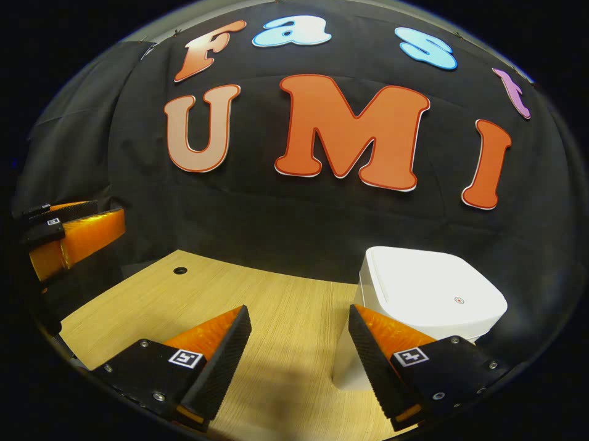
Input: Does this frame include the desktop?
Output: Yes.
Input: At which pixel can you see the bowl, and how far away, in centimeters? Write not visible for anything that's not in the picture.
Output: not visible
